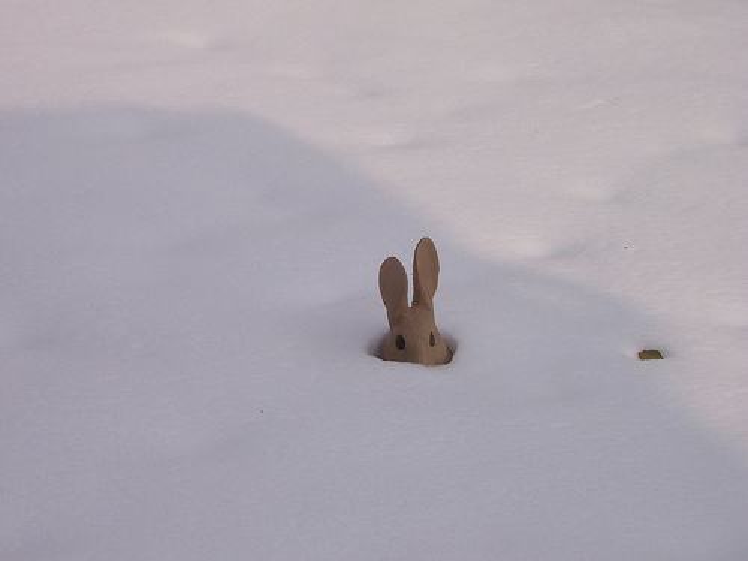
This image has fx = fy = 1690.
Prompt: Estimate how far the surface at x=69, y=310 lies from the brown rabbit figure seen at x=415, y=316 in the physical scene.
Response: 68.8 cm

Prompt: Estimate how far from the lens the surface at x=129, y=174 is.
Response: 378.7 cm

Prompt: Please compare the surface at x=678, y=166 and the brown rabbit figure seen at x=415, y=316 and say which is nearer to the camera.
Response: The brown rabbit figure seen at x=415, y=316

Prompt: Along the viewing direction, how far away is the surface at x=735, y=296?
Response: 331.6 cm

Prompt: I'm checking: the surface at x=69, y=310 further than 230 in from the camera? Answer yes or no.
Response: No

